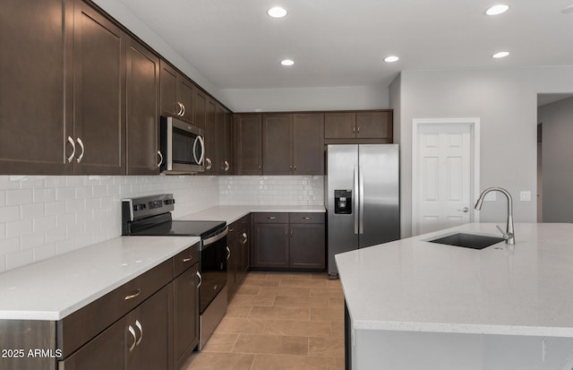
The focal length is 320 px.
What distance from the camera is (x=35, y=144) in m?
1.33

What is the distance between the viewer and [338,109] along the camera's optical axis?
4.75 meters

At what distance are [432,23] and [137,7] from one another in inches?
93.4

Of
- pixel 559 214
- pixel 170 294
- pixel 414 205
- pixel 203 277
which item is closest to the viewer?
pixel 170 294

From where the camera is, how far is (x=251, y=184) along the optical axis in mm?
4980

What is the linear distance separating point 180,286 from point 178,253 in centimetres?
21

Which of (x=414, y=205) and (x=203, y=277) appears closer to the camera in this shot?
(x=203, y=277)

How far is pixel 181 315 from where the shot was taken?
212 cm

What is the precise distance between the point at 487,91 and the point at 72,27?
4.17 meters

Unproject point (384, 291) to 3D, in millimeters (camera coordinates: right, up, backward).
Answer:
(400, -435, -1326)

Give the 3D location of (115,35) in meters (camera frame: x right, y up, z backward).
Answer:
(-1.02, 0.89, -1.94)

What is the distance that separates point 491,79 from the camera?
12.8 ft

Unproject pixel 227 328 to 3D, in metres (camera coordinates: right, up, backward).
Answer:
(-0.52, -1.27, -2.87)

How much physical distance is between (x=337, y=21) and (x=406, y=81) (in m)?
1.69

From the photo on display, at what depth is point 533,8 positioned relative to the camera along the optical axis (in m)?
2.49

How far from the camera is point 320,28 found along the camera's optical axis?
280 centimetres

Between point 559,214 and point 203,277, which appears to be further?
point 559,214

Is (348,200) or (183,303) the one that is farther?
(348,200)

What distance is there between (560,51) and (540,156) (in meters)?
2.62

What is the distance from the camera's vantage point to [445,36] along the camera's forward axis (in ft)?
9.80

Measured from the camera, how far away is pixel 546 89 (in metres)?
3.84

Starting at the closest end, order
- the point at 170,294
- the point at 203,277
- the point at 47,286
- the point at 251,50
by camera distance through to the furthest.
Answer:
the point at 47,286 < the point at 170,294 < the point at 203,277 < the point at 251,50

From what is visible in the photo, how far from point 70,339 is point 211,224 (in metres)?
1.75
